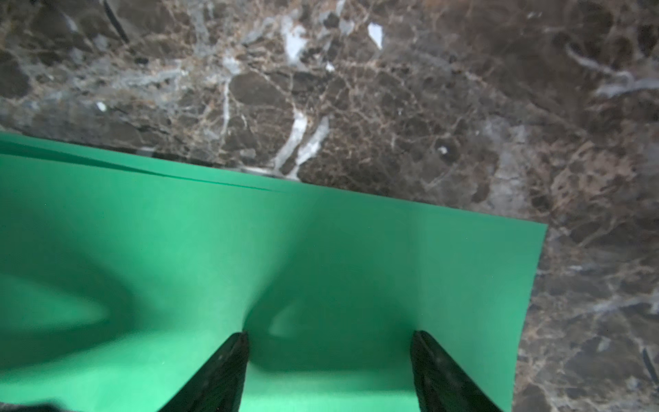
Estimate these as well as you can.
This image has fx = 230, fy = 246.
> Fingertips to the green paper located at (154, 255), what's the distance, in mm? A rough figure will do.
78 millimeters
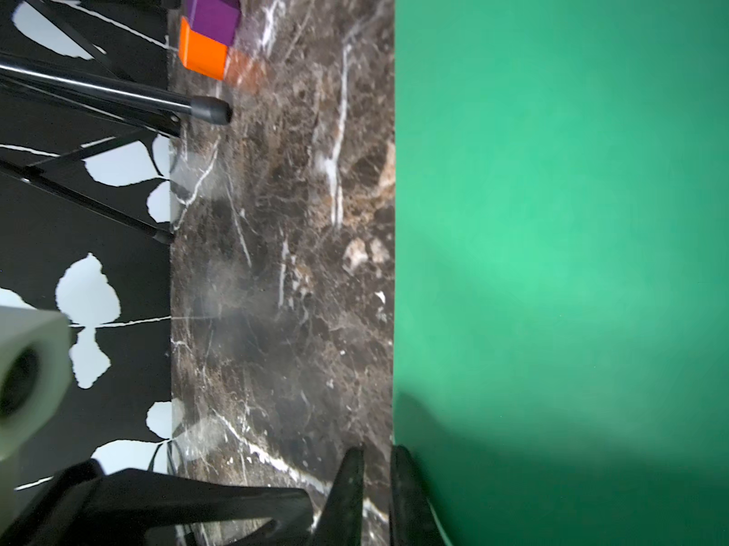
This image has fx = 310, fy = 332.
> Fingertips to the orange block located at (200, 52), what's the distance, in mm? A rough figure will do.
291 millimeters
